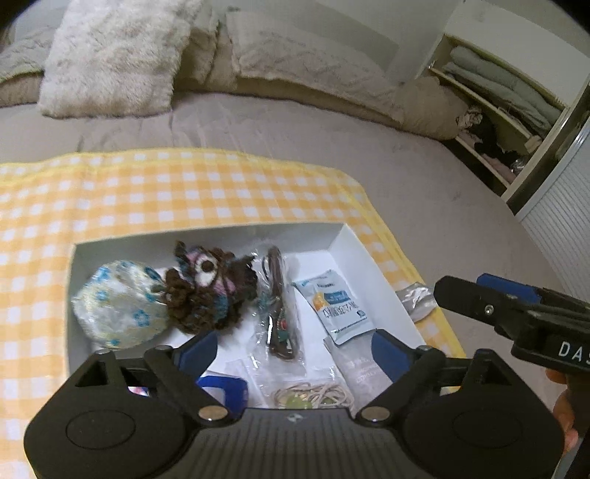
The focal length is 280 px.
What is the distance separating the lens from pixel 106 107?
1.284 ft

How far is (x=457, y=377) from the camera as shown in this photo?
0.266 feet

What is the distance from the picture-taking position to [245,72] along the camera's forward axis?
1.988ft

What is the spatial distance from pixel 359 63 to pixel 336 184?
0.70m

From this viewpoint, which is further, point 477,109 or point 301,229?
point 477,109

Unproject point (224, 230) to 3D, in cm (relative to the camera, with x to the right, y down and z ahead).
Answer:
(-7.1, -3.9, 27.5)

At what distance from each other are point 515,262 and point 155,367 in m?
0.93

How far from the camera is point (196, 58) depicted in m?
0.53

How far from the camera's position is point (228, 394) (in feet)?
0.52

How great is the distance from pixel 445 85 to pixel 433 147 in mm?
539

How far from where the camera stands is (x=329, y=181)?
1.639ft

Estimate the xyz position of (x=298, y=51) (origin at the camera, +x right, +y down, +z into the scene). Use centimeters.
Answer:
(1.1, -66.6, 64.7)

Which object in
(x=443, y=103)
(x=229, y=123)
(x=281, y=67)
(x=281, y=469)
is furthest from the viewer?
(x=443, y=103)

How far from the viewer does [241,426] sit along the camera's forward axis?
56mm

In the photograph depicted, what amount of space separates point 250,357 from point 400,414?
19.9cm

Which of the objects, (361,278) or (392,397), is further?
(361,278)

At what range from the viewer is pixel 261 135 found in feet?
1.77
